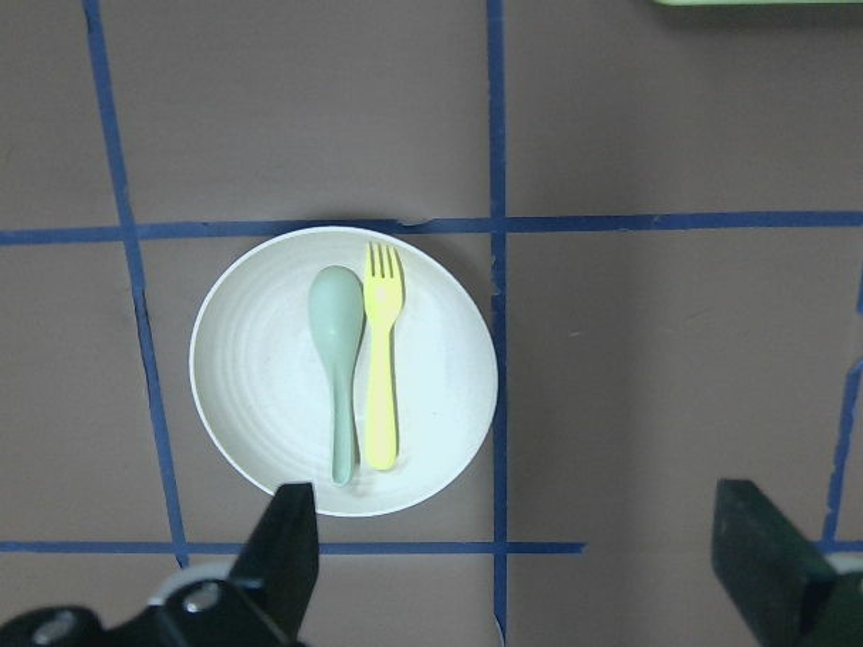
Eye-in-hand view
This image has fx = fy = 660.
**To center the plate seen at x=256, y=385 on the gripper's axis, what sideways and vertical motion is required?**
16.3 centimetres left, 5.5 centimetres down

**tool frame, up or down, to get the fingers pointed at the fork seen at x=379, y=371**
Down

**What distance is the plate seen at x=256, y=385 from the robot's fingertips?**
Approximately 33.8 centimetres

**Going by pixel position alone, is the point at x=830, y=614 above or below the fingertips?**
Below

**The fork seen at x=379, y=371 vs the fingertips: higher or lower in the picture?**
Higher

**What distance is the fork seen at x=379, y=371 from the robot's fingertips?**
Approximately 29.1 centimetres

